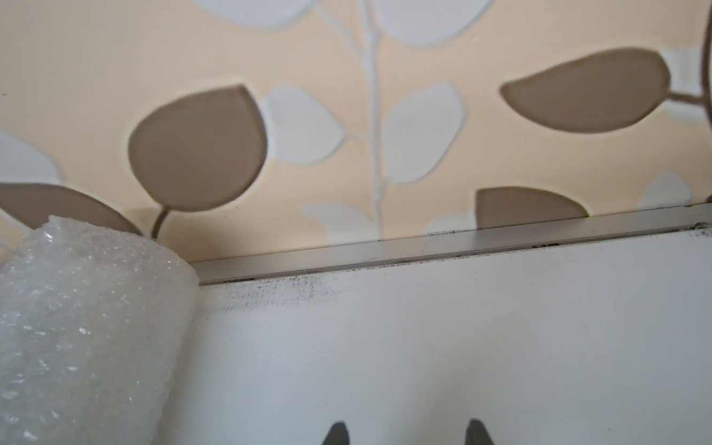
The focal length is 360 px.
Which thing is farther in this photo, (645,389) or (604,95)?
(604,95)

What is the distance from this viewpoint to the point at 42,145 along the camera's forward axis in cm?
24.3

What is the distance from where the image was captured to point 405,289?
262 mm

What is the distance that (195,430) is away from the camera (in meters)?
0.22

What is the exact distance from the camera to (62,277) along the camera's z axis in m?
0.19

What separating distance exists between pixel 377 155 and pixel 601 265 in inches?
7.20

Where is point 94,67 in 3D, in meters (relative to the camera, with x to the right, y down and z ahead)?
(-0.135, -0.075, 0.211)

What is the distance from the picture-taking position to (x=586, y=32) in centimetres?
19.5

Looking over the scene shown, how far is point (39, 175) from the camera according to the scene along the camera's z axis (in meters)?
0.26

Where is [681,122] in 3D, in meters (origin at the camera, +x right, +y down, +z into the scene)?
(0.232, -0.066, 0.232)

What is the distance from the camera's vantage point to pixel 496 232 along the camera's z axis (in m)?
0.29

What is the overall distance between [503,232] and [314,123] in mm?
171

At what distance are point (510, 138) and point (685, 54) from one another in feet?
0.36

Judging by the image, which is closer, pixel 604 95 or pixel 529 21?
pixel 529 21

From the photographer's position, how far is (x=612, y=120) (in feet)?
0.76

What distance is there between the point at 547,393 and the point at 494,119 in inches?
6.42

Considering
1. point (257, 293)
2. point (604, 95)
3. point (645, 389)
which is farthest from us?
point (257, 293)

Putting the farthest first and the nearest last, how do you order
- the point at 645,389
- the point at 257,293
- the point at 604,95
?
the point at 257,293 → the point at 604,95 → the point at 645,389

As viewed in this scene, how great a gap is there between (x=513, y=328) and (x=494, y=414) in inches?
2.20

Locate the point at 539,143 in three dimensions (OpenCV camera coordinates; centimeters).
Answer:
(13.1, -5.2, 24.3)

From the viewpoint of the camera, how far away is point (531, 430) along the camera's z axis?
18.4 cm

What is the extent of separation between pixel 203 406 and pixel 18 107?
0.618 ft

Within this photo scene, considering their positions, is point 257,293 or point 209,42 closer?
point 209,42
